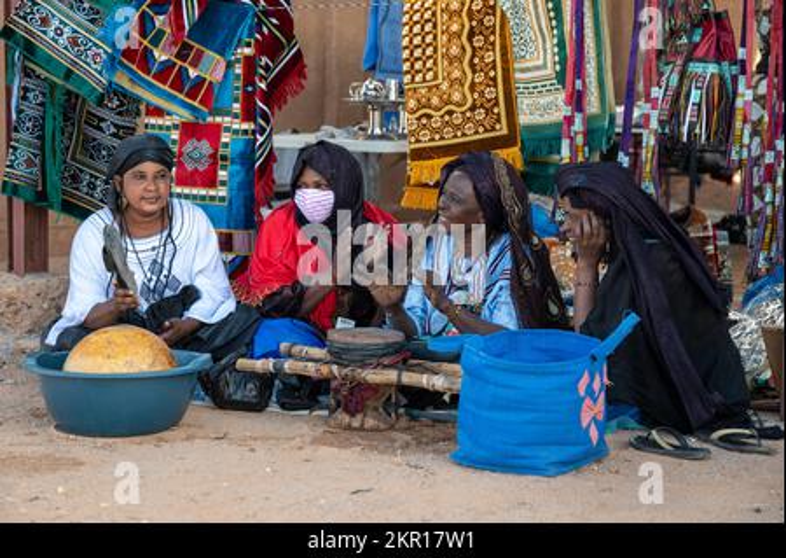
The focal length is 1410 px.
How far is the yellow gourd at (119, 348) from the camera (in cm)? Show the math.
Edges: (64, 362), (175, 362)
True span ≈ 38.0 cm
Apparent span = 175 − 64 = 111 px
Distance from the camera = focal length × true span / apparent span = 1410 × 38.0 / 111 = 482.7 cm
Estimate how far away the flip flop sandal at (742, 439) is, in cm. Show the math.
Edges: (701, 439), (769, 446)
True span ≈ 23.9 cm
Apparent span = √((769 − 701)² + (446 − 439)²) = 68 px
Distance from the camera = focal length × true span / apparent span = 1410 × 23.9 / 68 = 495.6 cm
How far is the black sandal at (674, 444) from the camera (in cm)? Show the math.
Edges: (630, 438), (710, 453)
True span ≈ 27.6 cm
Apparent span = √((710 − 630)² + (453 − 438)²) = 81 px
Distance from the camera = focal length × true span / apparent span = 1410 × 27.6 / 81 = 480.4 cm
